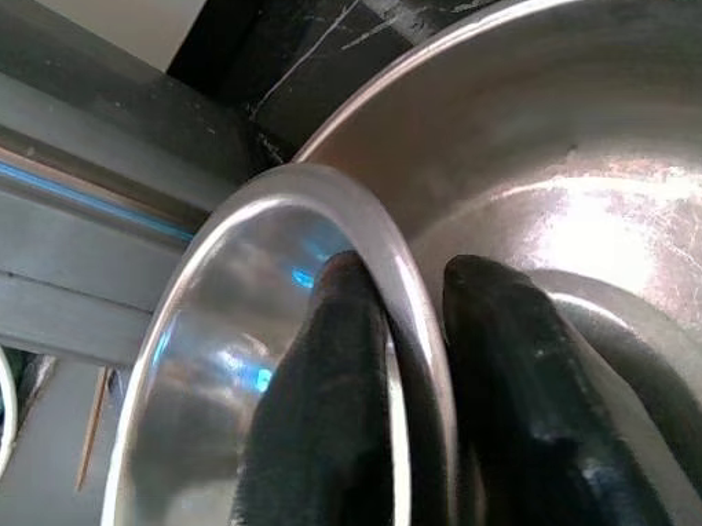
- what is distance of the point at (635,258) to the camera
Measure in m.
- 0.112 m
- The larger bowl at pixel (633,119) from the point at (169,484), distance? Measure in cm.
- 14.2 cm
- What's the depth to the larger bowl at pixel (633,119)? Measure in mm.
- 110 mm
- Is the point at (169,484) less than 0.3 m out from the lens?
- yep
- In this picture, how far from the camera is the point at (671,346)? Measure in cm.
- 10.2 cm
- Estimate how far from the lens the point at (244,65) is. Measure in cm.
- 31.5 cm
